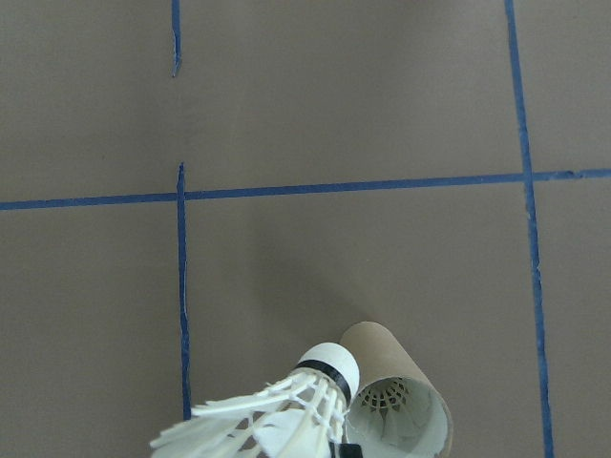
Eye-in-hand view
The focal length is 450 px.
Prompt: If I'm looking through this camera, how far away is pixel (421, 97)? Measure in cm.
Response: 49.9 cm

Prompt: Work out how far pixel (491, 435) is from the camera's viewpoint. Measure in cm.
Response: 47.5 cm

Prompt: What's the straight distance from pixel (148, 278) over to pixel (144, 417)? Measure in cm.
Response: 15.5 cm

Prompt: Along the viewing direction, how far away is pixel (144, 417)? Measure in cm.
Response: 50.1 cm

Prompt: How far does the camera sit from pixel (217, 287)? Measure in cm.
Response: 50.4 cm

